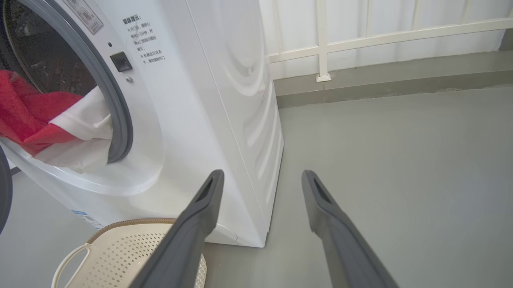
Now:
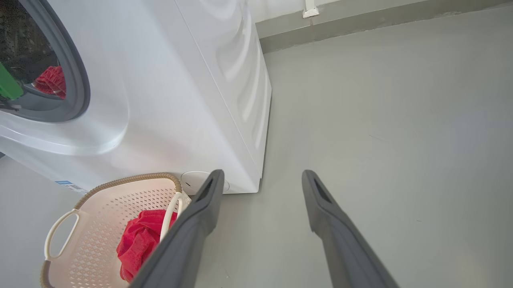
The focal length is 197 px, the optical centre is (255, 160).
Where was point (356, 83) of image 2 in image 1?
[364, 146]
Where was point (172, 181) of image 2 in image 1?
hidden
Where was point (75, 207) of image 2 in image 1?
[88, 241]
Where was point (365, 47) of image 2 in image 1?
[372, 112]
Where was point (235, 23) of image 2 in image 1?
[260, 93]
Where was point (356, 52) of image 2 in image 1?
[363, 117]
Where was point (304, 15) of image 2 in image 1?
[318, 80]
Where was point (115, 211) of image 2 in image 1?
[124, 249]
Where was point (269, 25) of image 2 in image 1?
[286, 85]
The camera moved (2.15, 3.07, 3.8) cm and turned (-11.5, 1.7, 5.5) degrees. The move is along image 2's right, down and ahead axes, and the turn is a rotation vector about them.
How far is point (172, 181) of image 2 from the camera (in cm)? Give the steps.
In image 1: hidden, so can't triangulate
Depth ≈ 44.1 cm
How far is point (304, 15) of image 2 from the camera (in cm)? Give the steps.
In image 1: (318, 80)
Lens distortion: small
Corrected for the turn = (318, 80) rotated by (11.5, -1.7, -5.5) degrees = (308, 24)
Disparity in y = 24 - 15 = 9 px, too small to triangulate
Depth ≈ 93.9 cm
